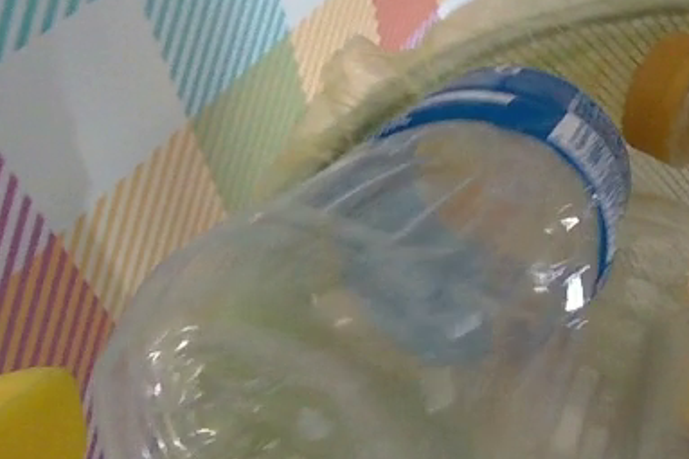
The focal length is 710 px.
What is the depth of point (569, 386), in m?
0.15
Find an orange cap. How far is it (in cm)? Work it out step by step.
Pixel: (666, 76)
Edges: (633, 73), (688, 101)
Apparent size = √((688 - 633)² + (101 - 73)²) = 62 px
Physical size ≈ 1.9 cm
Depth = focal length × physical size / apparent size = 710 × 1.9 / 62 = 21.8 cm
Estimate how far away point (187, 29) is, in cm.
35.1
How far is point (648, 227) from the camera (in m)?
0.20
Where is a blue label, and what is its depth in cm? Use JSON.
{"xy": [535, 103], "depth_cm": 15.2}
